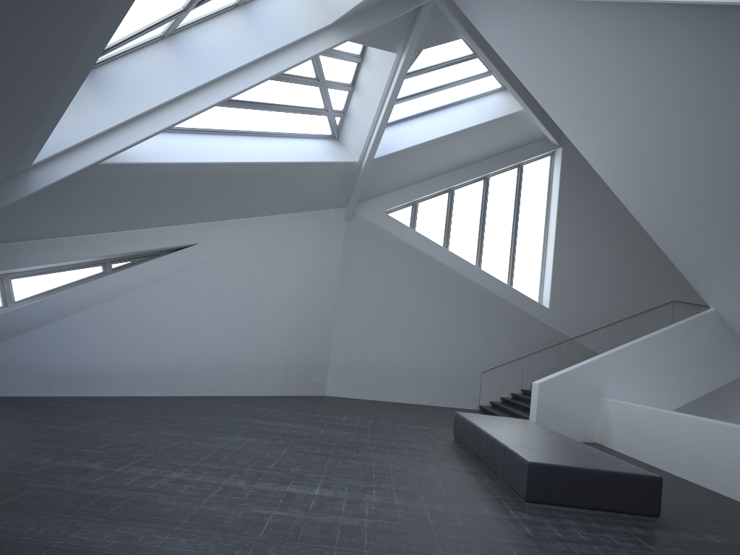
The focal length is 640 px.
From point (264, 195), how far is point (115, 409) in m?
7.07

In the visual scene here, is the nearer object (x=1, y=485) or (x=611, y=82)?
(x=1, y=485)

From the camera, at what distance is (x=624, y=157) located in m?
13.6

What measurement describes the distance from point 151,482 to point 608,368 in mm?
12074

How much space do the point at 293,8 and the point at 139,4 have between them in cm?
421

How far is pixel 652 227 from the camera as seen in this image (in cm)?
1593

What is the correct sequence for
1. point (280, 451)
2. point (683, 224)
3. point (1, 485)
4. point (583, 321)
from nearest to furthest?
point (1, 485) < point (280, 451) < point (683, 224) < point (583, 321)

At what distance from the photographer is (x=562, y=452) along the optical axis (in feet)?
26.7

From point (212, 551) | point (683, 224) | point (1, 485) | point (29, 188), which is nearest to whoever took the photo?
point (212, 551)

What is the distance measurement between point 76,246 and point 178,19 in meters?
5.10

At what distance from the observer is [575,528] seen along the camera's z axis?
663 centimetres

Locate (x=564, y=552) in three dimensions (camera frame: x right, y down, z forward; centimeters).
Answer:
(174, 245, 571)

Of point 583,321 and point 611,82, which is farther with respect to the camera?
point 583,321

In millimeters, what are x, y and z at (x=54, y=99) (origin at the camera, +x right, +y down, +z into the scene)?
(-3266, -1844, 6634)

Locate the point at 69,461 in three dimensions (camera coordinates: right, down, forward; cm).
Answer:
(-330, 202, 705)

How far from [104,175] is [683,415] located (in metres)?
11.5

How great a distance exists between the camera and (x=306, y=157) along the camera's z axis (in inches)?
670

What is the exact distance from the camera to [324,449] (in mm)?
9754

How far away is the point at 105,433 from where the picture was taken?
8.97 meters

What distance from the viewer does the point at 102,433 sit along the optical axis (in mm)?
8955

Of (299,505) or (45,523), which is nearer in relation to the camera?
(45,523)

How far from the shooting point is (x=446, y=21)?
1573 centimetres

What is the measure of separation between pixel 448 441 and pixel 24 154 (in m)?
8.72
